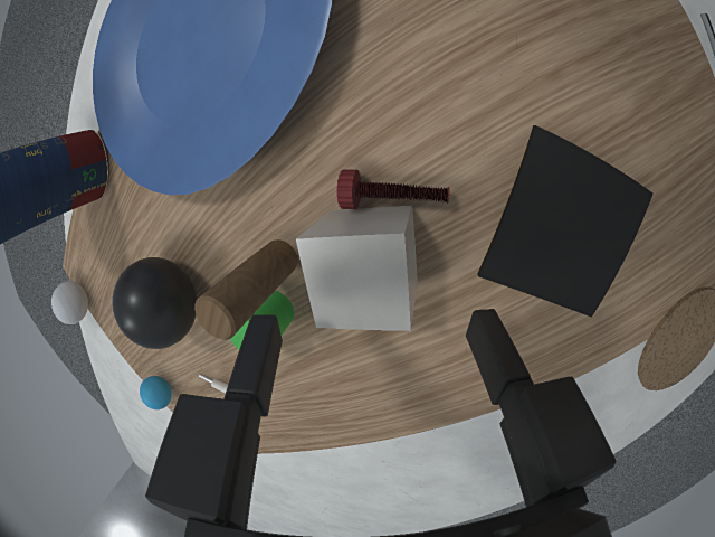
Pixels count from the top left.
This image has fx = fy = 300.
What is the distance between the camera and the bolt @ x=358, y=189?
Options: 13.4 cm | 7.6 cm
13.4 cm
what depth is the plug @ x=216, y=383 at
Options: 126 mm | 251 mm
251 mm
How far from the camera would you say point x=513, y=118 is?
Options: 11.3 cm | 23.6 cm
11.3 cm
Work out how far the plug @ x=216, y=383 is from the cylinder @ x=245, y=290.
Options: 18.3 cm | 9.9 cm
18.3 cm
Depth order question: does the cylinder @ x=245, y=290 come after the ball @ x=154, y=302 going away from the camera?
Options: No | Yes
No
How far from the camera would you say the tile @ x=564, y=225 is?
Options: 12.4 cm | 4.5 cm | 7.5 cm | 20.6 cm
12.4 cm
